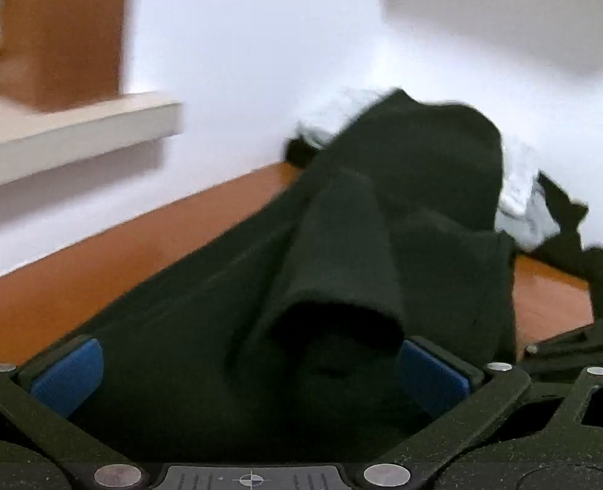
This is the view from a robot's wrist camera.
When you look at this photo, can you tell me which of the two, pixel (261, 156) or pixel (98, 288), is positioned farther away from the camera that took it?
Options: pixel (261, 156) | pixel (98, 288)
pixel (261, 156)
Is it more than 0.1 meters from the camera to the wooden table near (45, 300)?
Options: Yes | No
Yes
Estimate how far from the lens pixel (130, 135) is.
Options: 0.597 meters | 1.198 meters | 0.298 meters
0.298 meters
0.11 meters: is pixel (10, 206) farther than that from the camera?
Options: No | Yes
Yes
